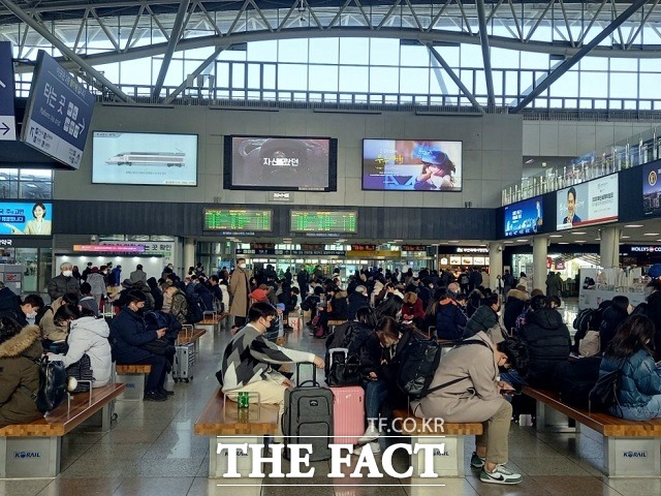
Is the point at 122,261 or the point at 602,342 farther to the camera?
the point at 122,261

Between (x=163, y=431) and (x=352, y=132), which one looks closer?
(x=163, y=431)

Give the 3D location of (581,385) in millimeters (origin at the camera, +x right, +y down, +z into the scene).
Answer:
(2344, 1285, 6434)

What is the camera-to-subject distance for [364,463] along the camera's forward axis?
6.14 metres

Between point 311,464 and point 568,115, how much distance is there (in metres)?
33.3

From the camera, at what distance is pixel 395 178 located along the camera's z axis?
28781 millimetres

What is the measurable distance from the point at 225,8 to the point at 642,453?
103 ft

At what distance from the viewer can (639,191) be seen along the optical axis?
52.4 ft

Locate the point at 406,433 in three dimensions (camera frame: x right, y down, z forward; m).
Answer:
(0.63, 1.55, 5.76)

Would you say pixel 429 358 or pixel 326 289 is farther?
pixel 326 289

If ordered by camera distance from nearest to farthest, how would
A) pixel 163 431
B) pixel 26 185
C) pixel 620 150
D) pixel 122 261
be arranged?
pixel 163 431 → pixel 620 150 → pixel 122 261 → pixel 26 185

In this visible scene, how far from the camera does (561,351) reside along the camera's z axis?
297 inches

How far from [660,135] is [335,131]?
15.7 meters

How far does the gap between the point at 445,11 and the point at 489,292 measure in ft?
91.9

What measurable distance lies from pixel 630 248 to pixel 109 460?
30.4m

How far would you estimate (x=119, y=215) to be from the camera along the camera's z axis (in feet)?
93.4

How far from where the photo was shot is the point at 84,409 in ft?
20.1

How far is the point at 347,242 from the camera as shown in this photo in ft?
106

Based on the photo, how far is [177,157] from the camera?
28.6 m

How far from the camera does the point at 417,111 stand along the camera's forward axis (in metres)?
31.9

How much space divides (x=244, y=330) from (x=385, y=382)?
155 centimetres

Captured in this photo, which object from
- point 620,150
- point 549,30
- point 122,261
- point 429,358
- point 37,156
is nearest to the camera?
point 429,358

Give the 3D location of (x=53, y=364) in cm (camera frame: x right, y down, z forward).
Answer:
(-229, 96, 571)
